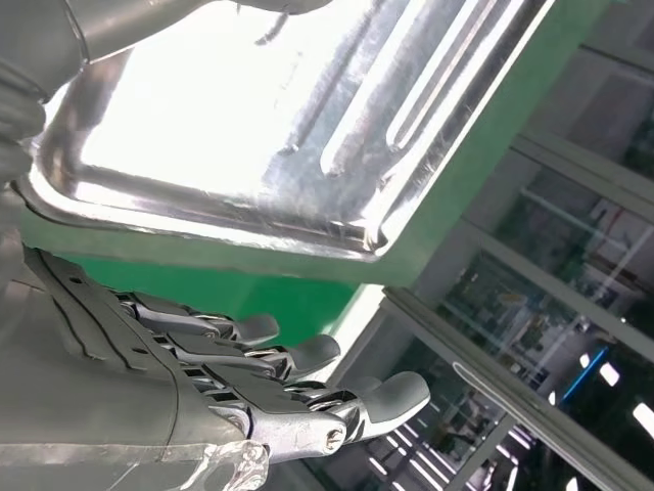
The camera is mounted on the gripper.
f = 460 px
Does the gap between the lens and pixel 150,242 exceed 60 centimeters? Reply YES or NO. NO.
Depth estimate for pixel 87,237, please. Measure in centimeters. 24
Is the separation between pixel 349,209 and the camera under 50 centimeters? Reply YES or NO. YES.
What's the as-the-crow-flies distance from pixel 150,242 to pixel 87,237 (centimeters)? 4
In this picture, how far from the camera is pixel 425,145 (centimeters)? 28
Say whether pixel 356,237 is located less than 48 centimeters from the camera that shot this. Reply YES or NO. YES.
distance camera pixel 366,212
Measure in centimeters. 27
